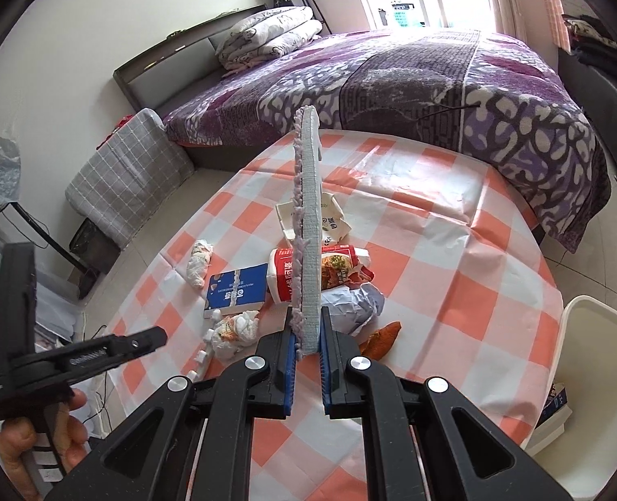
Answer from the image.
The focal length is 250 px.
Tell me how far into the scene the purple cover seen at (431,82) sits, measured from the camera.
The camera is 34.2 centimeters from the purple cover seen at (431,82).
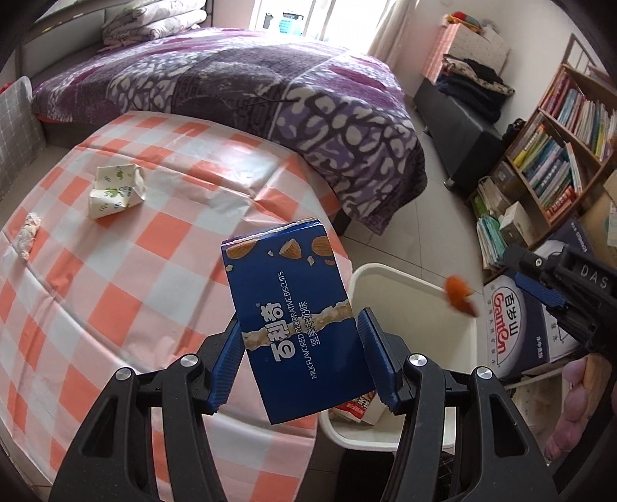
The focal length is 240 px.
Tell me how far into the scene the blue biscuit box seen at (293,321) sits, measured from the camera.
The camera is 10.5 centimeters from the blue biscuit box seen at (293,321).
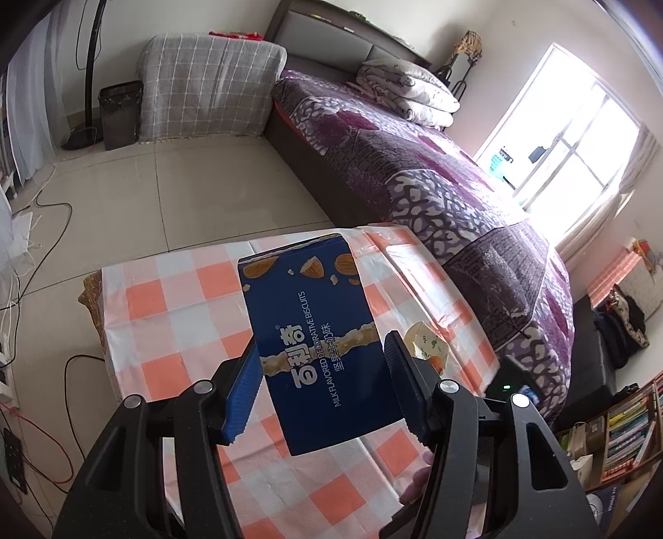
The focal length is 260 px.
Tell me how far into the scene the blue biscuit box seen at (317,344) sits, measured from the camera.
The camera is 10.6 centimeters from the blue biscuit box seen at (317,344).
